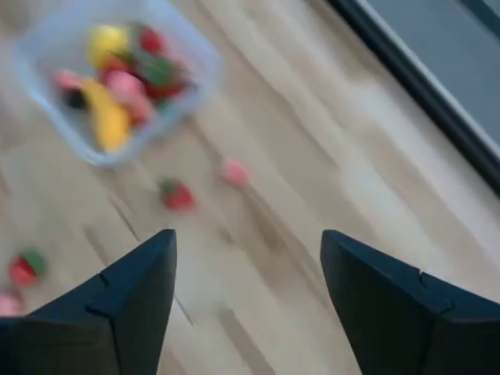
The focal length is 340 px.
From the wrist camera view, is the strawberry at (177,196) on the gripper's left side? Yes.
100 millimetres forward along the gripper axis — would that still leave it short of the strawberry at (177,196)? Yes.
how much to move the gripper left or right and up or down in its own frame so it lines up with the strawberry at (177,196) Left: 62 millimetres, then down: 82 millimetres.
